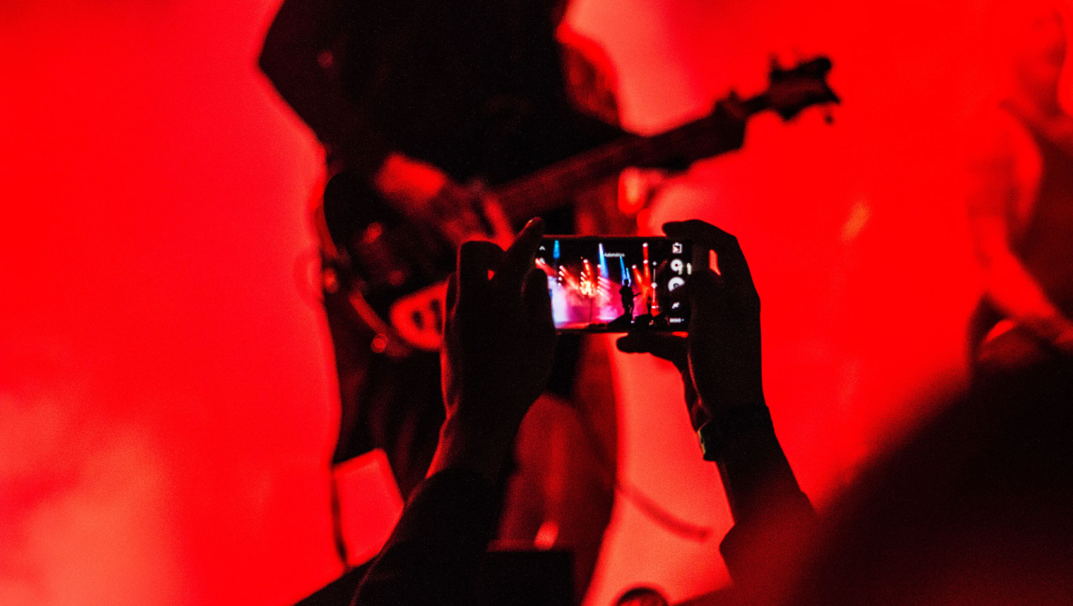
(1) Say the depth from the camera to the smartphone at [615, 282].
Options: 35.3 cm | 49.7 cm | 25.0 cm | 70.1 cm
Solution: 70.1 cm
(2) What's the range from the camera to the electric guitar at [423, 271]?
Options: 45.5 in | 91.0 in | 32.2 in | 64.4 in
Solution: 45.5 in
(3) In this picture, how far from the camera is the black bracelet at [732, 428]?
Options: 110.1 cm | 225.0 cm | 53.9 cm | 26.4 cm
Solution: 53.9 cm
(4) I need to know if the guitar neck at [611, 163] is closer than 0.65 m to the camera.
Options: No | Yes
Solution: No
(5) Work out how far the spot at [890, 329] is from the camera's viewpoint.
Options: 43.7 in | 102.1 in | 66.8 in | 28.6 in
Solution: 43.7 in
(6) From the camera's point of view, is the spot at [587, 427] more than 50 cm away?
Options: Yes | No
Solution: Yes
